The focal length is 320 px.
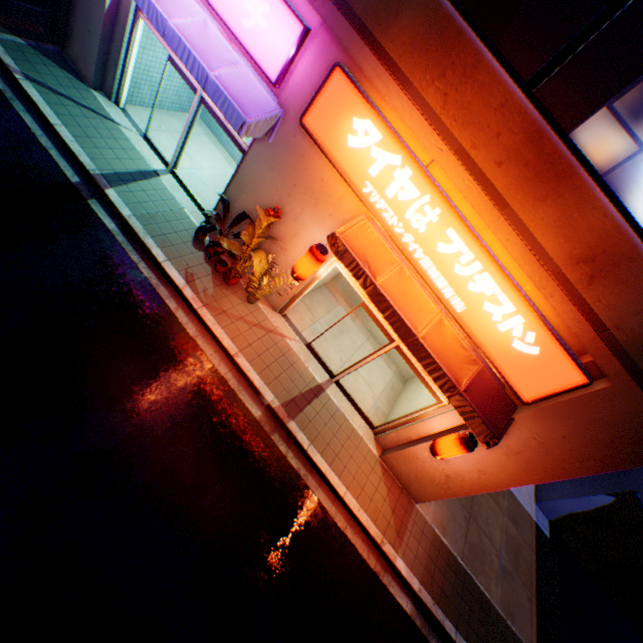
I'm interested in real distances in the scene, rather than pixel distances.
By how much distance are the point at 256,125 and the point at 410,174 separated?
10.7 feet

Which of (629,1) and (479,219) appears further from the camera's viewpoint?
(479,219)

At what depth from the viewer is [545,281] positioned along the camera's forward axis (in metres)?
5.25

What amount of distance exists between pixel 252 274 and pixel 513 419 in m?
6.74

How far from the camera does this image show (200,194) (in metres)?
9.51

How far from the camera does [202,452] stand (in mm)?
6223

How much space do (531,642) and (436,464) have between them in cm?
616

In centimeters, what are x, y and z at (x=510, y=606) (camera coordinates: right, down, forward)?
(530, 797, 900)

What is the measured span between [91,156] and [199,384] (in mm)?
6182

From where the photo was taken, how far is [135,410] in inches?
231

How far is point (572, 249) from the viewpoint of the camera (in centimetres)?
492

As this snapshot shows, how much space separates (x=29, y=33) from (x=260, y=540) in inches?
538

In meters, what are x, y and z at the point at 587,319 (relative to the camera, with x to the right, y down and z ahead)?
(4.27, -0.02, 5.16)

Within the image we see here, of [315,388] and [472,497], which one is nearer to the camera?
[315,388]

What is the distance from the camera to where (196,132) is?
10922 mm

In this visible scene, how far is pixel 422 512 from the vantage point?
8.69 meters

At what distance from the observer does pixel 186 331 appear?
287 inches

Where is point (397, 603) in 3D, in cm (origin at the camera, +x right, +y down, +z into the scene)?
(169, 629, 717)

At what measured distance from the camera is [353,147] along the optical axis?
607 centimetres

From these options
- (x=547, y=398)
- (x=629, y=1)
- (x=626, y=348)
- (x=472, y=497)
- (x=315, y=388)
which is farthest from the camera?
(x=472, y=497)

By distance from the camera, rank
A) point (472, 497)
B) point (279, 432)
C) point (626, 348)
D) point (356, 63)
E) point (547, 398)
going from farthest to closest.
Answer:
1. point (472, 497)
2. point (279, 432)
3. point (547, 398)
4. point (356, 63)
5. point (626, 348)

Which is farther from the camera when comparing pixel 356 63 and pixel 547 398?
pixel 547 398

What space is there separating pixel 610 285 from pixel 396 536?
693 centimetres
